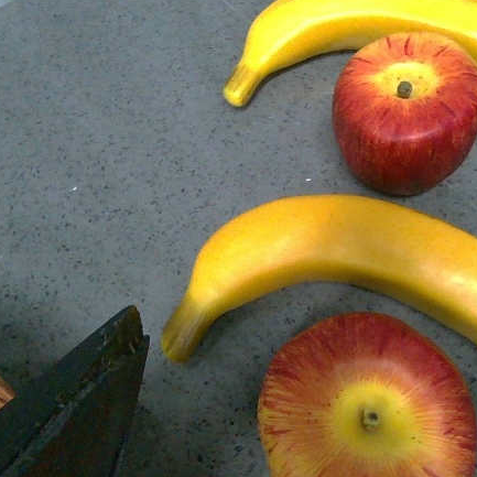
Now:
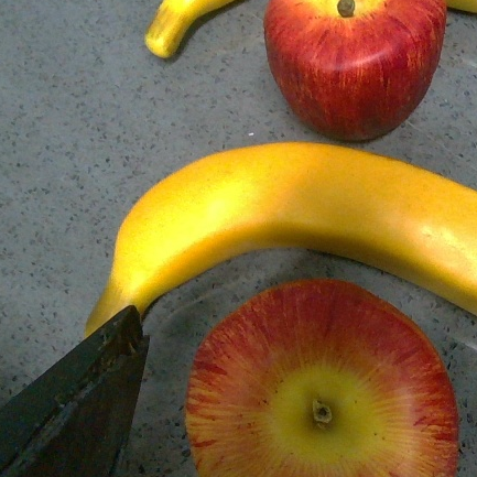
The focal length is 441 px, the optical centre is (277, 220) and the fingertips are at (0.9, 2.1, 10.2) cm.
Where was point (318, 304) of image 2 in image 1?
[373, 332]
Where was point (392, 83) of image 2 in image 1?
[438, 155]
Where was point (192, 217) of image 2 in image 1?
[261, 250]
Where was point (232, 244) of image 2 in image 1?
[290, 275]
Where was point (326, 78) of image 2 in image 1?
[384, 147]
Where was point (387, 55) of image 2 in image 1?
[436, 134]
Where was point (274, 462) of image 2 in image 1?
[335, 451]
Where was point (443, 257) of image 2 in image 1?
[471, 303]
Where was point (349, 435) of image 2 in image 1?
[392, 437]
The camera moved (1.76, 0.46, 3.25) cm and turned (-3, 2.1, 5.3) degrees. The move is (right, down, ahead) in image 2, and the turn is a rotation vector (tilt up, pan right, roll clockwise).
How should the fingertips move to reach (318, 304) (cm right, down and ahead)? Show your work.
In image 1: (373, 332)
Lens distortion: small
With the camera's turn undone = (373, 332) rotated by (3, -2.1, -5.3) degrees = (364, 299)
Disparity in x = 364 − 318 = 46 px
Pixels from centre = 364 − 277 = 87 px
Depth = (focal length × move right − pixels from centre × move ahead) ÷ disparity = (441 × 1.76 − 87 × 3.25) ÷ 46 = (776.16 − 282.75) ÷ 46 = 493.41 ÷ 46 = 10.7 cm
Right of the camera = (x − centre x) × depth ÷ focal length = (318 − 277) × 10.7 ÷ 441 = 1.0 cm
Down from the camera = (y − centre y) × depth ÷ focal length = (304 − 220) × 10.7 ÷ 441 = 2.0 cm
From the fingertips = (right, down, depth) − fingertips = (1.0, 2.0, 10.7) − (0.9, 2.1, 10.2) = (0.1, -0.1, 0.5) cm
Between the fingers? maybe
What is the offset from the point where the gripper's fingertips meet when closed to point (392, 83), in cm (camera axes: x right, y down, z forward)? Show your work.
In image 1: (438, 155)
Lens distortion: small
With the camera's turn undone = (438, 155) rotated by (3, -2.1, -5.3) degrees = (414, 118)
Disparity in y = 118 − 83 = 35 px
Pixels from centre = 118 − 220 = -102 px
Depth = (focal length × move down − pixels from centre × move ahead) ÷ disparity = (441 × 0.46 − (-102) × 3.25) ÷ 35 = (202.86 − (-331.5)) ÷ 35 = 534.36 ÷ 35 = 15.3 cm
Right of the camera = (x − centre x) × depth ÷ focal length = (392 − 277) × 15.3 ÷ 441 = 4.0 cm
Down from the camera = (y − centre y) × depth ÷ focal length = (83 − 220) × 15.3 ÷ 441 = -4.8 cm
From the fingertips = (right, down, depth) − fingertips = (4.0, -4.8, 15.3) − (0.9, 2.1, 10.2) = (3.1, -6.9, 5.1) cm
Between the fingers? no
